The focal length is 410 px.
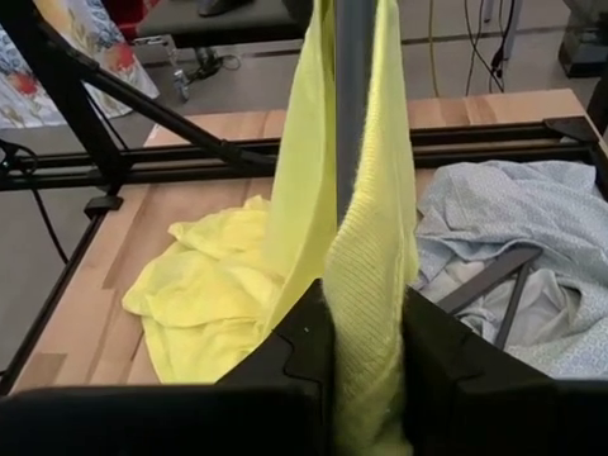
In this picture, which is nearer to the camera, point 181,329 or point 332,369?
point 332,369

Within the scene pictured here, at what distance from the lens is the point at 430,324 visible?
0.252ft

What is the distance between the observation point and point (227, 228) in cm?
56.0

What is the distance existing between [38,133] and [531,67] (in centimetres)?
276.4

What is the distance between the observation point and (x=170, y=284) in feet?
1.758

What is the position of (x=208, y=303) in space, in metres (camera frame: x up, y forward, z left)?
(-0.089, 0.491, 0.113)

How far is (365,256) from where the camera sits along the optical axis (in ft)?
0.266

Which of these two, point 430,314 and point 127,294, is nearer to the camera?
point 430,314

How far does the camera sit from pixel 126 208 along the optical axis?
0.663 metres

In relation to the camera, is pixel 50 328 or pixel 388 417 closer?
pixel 388 417

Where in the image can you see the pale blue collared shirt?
[552,271]

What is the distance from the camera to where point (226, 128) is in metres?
0.763

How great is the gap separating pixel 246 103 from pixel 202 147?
69.48 inches

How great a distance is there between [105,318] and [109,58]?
1.995 m

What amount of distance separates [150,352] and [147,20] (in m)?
0.719

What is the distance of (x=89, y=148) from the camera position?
0.643m

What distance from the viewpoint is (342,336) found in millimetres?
80

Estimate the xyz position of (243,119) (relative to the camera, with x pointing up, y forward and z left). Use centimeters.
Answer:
(20.4, 77.7, 11.2)
